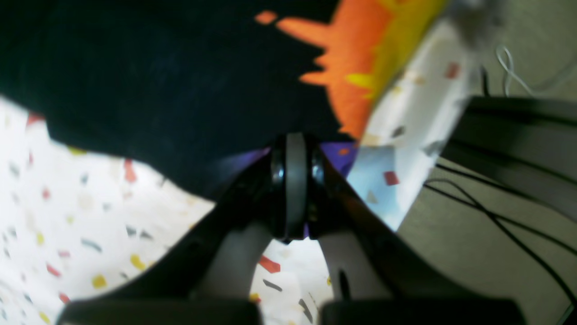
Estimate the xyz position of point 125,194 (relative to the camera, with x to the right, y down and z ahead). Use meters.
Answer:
(-0.105, 0.018, 0.152)

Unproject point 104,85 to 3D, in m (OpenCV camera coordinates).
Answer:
(-0.108, -0.046, 0.138)

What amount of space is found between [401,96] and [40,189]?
0.23m

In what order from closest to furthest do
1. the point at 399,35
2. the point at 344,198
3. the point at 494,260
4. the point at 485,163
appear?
the point at 344,198 < the point at 399,35 < the point at 485,163 < the point at 494,260

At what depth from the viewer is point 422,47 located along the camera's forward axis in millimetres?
133

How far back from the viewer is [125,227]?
158mm

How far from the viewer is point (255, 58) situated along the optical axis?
5.34 inches

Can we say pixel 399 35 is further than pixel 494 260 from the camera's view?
No

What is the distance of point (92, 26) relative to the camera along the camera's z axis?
132 millimetres

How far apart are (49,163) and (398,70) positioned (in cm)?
21.4

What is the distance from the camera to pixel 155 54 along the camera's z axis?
13.6cm

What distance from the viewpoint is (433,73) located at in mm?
134

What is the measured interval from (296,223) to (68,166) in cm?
14.9

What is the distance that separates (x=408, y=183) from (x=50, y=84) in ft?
0.70

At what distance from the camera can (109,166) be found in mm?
148

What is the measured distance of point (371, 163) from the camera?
14.7cm

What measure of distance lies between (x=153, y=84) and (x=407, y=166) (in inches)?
6.05

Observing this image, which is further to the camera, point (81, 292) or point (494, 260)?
point (494, 260)

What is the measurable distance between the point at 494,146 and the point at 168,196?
0.780 feet

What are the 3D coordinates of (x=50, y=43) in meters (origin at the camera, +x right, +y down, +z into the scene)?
(-0.135, -0.068, 0.133)

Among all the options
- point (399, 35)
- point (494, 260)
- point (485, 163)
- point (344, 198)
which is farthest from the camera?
point (494, 260)

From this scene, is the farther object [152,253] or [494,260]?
[494,260]

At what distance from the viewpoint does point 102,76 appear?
5.41 inches
